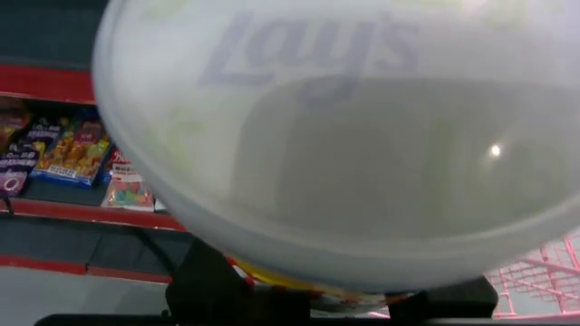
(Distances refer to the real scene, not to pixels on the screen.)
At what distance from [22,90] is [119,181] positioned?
384 mm

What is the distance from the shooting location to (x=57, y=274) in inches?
41.91

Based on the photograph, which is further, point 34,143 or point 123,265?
point 123,265

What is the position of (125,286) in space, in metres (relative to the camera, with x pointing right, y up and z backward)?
(-0.573, -0.432, -1.046)

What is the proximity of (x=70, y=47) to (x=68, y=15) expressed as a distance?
0.324 feet

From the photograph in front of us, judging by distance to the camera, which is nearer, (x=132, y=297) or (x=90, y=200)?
(x=90, y=200)

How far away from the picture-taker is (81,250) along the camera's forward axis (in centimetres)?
105.4

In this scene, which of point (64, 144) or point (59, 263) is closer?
point (64, 144)

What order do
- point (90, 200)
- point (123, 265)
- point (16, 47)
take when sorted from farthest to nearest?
point (123, 265)
point (90, 200)
point (16, 47)

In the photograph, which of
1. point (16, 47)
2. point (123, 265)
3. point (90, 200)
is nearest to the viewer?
point (16, 47)

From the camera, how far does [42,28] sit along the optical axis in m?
0.422

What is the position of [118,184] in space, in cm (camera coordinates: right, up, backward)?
(-41.7, -5.0, -72.9)

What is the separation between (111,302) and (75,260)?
19.4 centimetres

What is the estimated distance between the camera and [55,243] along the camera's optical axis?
1066mm

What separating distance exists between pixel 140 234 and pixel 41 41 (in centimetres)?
82.6

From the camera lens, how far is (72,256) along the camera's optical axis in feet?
3.423

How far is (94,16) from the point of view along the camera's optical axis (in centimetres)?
44.3

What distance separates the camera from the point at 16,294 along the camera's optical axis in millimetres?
1034

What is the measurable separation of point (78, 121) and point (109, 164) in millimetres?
175

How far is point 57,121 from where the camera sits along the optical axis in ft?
2.772

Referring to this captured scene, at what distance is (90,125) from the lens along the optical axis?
0.819 metres

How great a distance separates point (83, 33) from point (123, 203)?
0.425m

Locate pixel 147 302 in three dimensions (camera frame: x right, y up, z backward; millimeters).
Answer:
(-486, -476, -1024)
